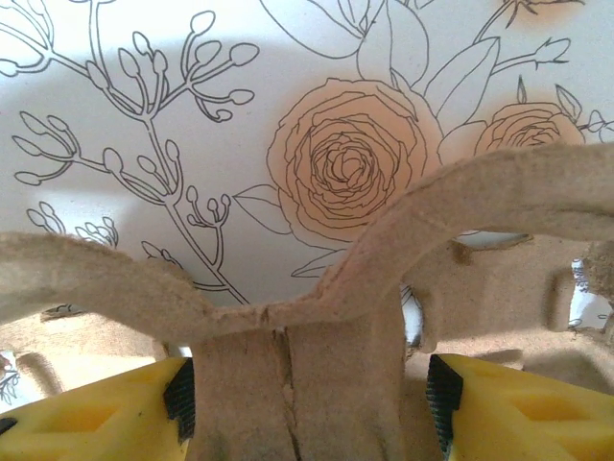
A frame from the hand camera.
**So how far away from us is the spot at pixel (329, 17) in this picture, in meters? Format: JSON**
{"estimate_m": 0.076}

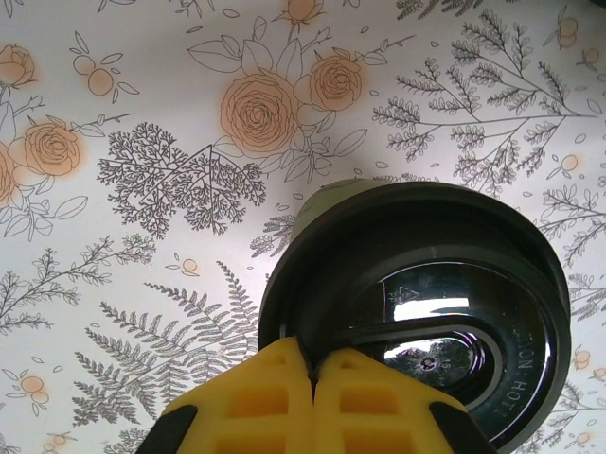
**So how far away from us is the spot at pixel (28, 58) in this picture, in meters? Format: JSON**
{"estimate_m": 0.173}

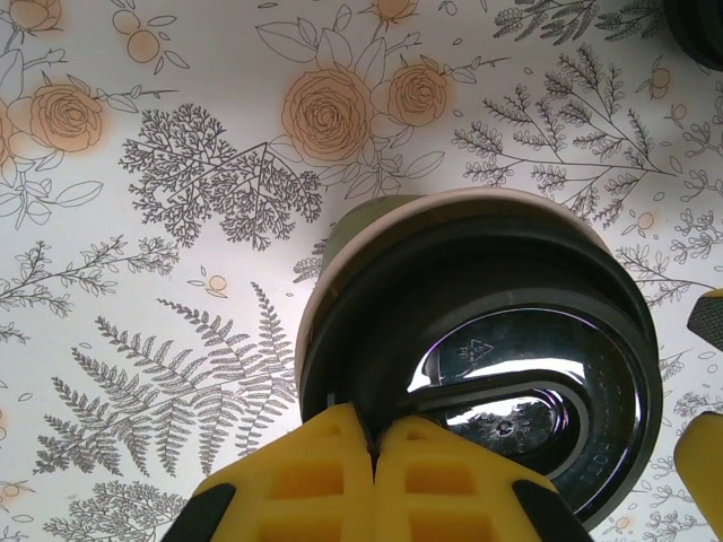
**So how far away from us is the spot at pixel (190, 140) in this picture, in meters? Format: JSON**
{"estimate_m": 0.187}

